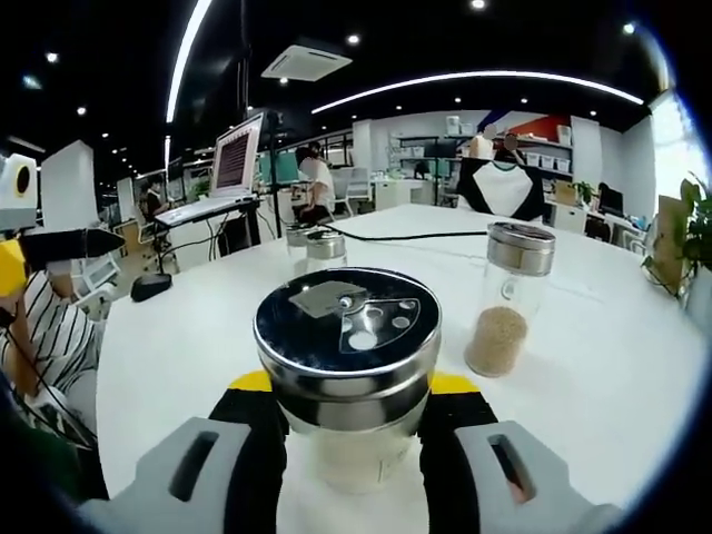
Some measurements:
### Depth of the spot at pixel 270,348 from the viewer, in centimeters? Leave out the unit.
6.1

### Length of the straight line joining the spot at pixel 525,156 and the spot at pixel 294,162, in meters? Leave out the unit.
4.252

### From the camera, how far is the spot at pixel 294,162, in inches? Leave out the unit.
66.2

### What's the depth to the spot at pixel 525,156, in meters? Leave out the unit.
3.222

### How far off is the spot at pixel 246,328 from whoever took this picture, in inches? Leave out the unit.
9.6

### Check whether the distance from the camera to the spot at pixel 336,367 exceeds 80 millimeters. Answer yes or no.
no

